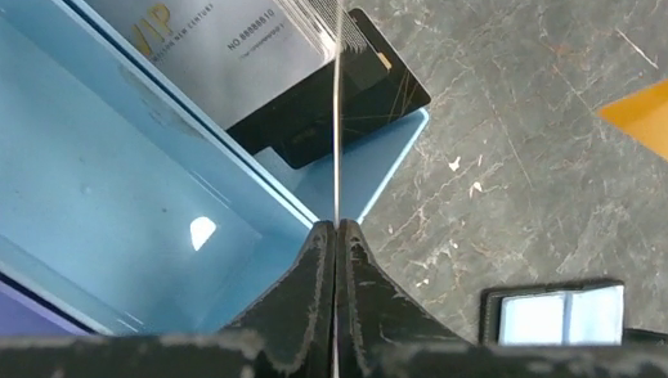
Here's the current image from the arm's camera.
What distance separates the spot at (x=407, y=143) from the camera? About 24.2 cm
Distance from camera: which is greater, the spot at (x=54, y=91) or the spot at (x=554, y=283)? The spot at (x=554, y=283)
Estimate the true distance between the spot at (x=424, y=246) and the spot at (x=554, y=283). About 13.0 cm
